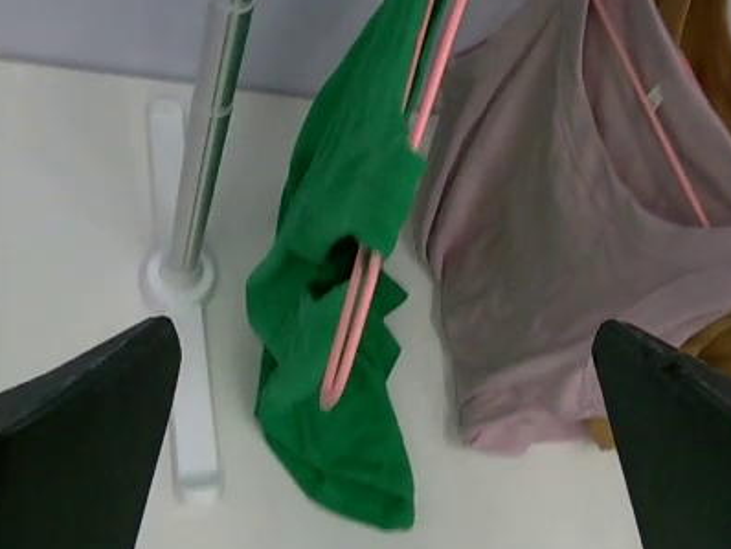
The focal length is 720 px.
Pick the farther one: pixel (x=17, y=237) or pixel (x=564, y=94).
pixel (x=17, y=237)

How far does the camera sit from pixel (x=572, y=24) (millimeters)?
480 millimeters

Distance from camera to pixel (x=529, y=410): does it exceed 700 millimeters?
no

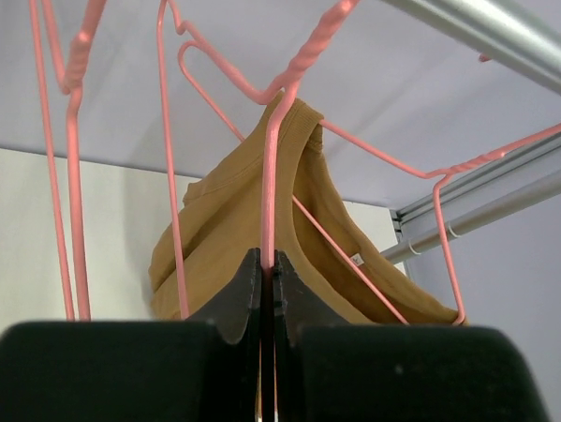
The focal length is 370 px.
Pick the farther one: pixel (x=243, y=242) or pixel (x=543, y=366).
pixel (x=543, y=366)

How far does the camera sit from pixel (x=550, y=233) (millimeters)?
671 millimeters

Distance from camera to pixel (x=96, y=140): does it exceed 240 millimeters?
yes

